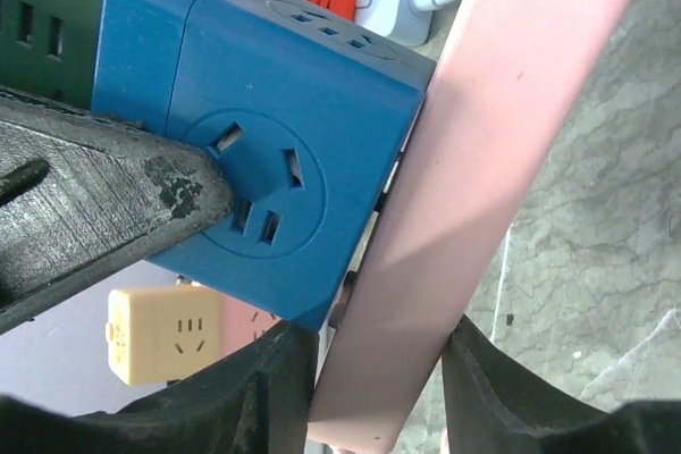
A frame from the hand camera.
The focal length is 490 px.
Q1. Suppose the image is cut in two down the middle and only the right piece is saved. Is the pink power strip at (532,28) in the saved piece?
A1. Yes

Q2. To wedge a folded napkin into the gap between the blue cube adapter and the pink power strip, which side of the blue cube adapter should it go against, from the camera's view: left or right?
A2. Right

